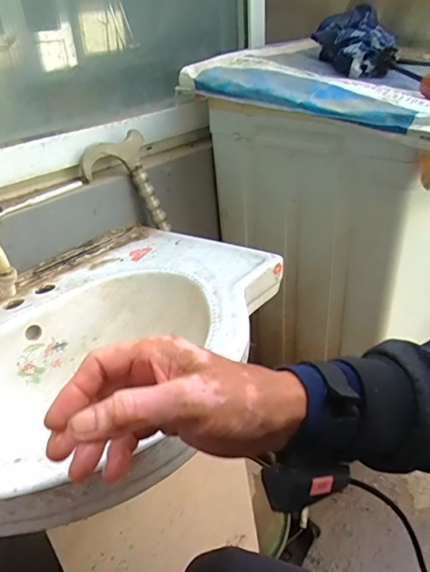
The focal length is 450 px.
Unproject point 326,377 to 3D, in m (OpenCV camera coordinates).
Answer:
(0.078, 0.064, 0.311)

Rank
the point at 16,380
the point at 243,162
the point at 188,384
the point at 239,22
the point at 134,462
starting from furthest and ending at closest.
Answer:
the point at 239,22 > the point at 243,162 > the point at 16,380 > the point at 134,462 > the point at 188,384

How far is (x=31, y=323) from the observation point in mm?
631

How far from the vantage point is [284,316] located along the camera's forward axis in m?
1.078

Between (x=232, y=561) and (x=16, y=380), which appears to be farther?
(x=16, y=380)

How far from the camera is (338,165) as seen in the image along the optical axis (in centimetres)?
76.0

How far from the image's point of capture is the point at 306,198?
2.860 ft

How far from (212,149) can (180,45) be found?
230 millimetres

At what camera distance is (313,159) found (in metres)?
0.792

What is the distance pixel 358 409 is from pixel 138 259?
524mm

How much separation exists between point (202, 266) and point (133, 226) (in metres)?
0.249

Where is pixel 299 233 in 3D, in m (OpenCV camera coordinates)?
(0.180, -0.111, 0.945)

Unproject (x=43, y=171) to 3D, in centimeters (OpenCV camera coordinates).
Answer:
(-28.9, -19.3, 75.0)

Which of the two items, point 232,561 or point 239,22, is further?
point 239,22

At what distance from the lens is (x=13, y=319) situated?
612 millimetres

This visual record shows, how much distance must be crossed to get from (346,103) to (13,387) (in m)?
0.636

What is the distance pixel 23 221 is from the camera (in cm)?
71.6

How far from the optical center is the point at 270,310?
112.3cm

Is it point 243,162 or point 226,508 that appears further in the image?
point 243,162

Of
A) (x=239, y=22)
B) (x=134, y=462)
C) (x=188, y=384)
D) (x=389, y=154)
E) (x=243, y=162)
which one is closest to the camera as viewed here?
(x=188, y=384)

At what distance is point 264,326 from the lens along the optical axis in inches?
45.40

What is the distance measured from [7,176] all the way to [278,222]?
0.537 meters

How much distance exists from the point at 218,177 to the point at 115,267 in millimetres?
388
